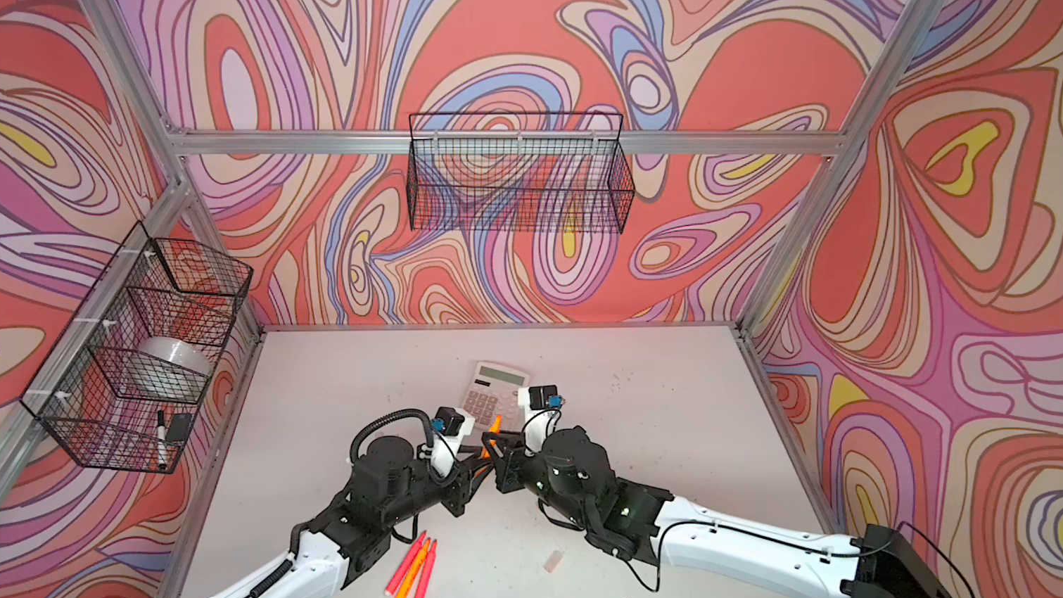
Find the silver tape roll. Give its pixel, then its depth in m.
(164, 369), 0.710 m
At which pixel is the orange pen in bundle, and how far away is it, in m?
(419, 556), 0.869 m
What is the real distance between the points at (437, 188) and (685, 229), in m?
0.53
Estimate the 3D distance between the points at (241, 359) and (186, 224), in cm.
33.7
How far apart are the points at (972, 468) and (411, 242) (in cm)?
100.6
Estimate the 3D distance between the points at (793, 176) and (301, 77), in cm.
92.7
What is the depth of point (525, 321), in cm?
127.4
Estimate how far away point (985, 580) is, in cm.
68.0
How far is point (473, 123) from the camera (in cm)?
93.6
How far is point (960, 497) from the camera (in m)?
0.72
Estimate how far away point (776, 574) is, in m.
0.48
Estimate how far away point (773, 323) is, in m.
1.19
